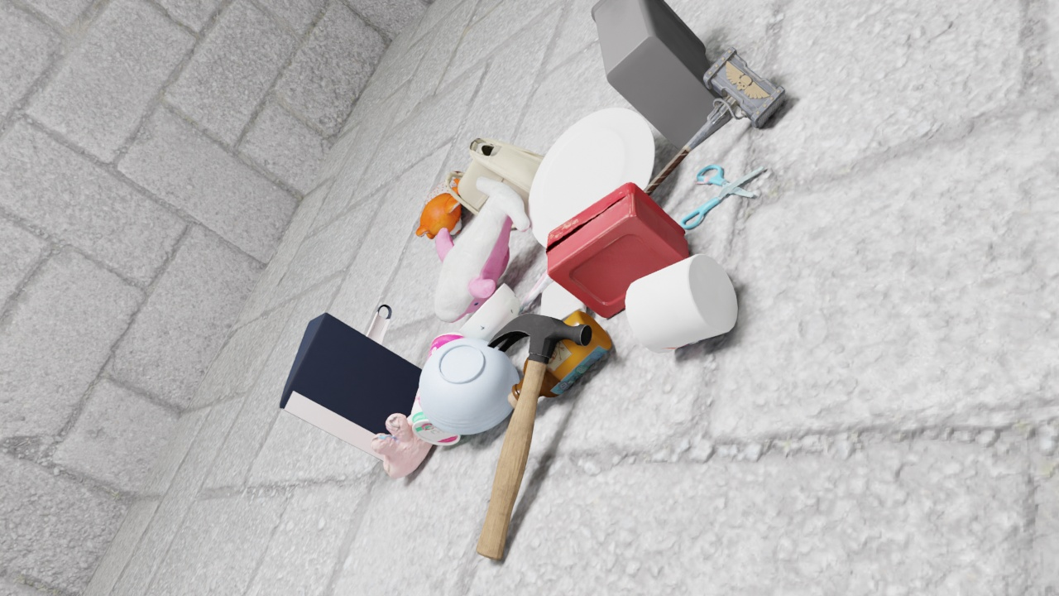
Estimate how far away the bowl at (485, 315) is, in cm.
117.6
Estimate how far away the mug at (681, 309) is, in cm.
87.5
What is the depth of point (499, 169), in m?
1.312
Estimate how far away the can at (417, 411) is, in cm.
118.7
